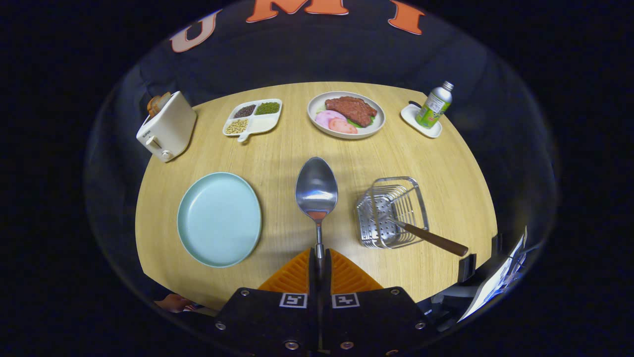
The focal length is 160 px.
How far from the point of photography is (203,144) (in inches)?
14.75

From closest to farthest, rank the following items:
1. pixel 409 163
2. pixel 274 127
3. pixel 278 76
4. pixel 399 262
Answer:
1. pixel 399 262
2. pixel 409 163
3. pixel 274 127
4. pixel 278 76

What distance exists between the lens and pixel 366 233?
256 millimetres

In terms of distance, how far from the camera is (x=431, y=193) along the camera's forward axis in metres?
0.305

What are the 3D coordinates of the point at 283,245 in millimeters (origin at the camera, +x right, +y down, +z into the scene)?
(-66, 121, 259)

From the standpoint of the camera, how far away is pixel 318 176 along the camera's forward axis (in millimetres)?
159

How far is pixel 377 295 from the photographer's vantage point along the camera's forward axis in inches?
2.35

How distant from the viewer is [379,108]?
15.31 inches

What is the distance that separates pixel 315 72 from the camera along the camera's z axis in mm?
511

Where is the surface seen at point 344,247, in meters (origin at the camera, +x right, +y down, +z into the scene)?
(0.040, 0.123, 0.258)

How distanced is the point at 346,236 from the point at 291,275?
0.613 ft

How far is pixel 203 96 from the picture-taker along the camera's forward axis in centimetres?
54.9

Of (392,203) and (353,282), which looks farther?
(392,203)

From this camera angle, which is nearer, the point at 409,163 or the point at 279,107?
the point at 409,163

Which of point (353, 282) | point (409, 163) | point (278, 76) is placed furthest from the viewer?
point (278, 76)

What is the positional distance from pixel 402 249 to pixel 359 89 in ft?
1.930

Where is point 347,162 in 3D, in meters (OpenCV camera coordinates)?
(0.056, -0.053, 0.336)

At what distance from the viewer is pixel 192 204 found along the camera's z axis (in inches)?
10.85

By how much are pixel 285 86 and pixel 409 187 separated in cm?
58.5

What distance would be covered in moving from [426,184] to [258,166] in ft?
1.243

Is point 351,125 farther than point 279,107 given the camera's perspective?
No

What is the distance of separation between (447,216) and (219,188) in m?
0.510

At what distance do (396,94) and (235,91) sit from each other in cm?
71.4
